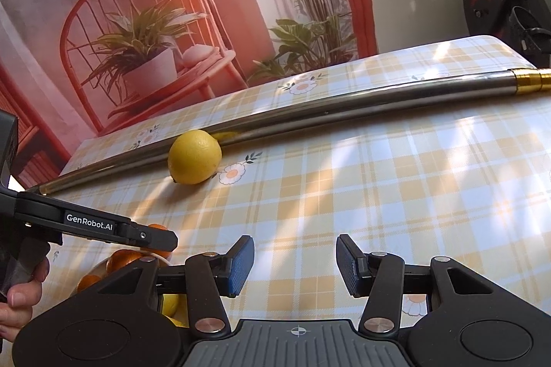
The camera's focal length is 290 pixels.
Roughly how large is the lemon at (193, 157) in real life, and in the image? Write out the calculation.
Physical size ≈ 5.4 cm
Edge pixels: (182, 134), (205, 180)
Size in pixels = √((205 − 182)² + (180 − 134)²) = 51 px
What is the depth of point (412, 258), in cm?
18.0
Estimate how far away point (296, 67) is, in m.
0.827
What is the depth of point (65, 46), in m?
0.459
